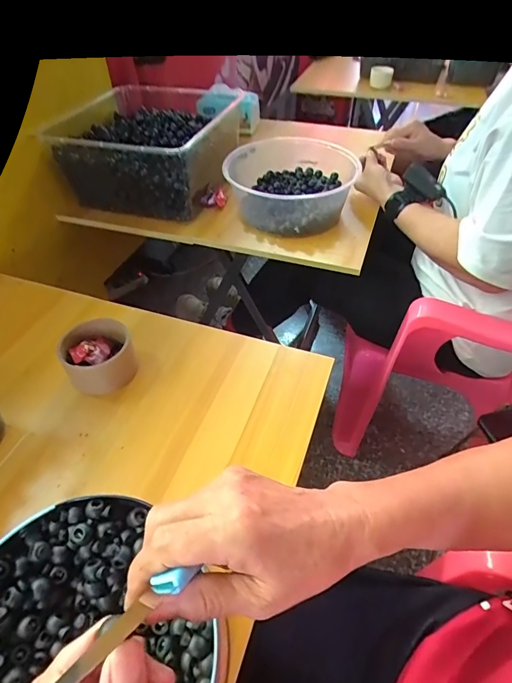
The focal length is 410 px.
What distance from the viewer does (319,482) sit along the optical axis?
0.975 meters

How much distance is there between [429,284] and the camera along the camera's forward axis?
2.466ft

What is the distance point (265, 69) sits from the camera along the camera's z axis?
71.77 inches

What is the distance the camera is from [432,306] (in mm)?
648

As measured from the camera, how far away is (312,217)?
2.279 ft

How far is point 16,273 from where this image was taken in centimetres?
75.6

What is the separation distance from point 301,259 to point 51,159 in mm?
488

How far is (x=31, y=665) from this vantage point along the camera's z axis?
0.927ft

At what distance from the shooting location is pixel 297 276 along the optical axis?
915 mm

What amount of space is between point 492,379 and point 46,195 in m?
0.902

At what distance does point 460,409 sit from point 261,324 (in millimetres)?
563

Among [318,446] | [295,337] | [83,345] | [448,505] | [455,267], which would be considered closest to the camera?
[448,505]

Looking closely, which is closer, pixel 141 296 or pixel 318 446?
pixel 318 446

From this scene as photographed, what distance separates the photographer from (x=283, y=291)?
0.979 meters

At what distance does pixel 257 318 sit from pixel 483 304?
549 millimetres

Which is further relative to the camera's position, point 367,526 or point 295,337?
point 295,337

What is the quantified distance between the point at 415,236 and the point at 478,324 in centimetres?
17.2

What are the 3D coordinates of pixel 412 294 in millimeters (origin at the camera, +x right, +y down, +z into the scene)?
(319, -96, 824)

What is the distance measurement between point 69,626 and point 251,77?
184.3cm

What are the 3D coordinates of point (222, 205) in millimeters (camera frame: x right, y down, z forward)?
(-66, -267, 796)

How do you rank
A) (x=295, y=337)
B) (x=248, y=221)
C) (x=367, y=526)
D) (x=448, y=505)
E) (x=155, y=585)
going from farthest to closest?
(x=295, y=337) > (x=248, y=221) > (x=448, y=505) > (x=367, y=526) > (x=155, y=585)

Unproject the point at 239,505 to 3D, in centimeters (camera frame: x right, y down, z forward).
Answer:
(-0.9, 9.3, 22.9)

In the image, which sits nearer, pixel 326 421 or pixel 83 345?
pixel 83 345
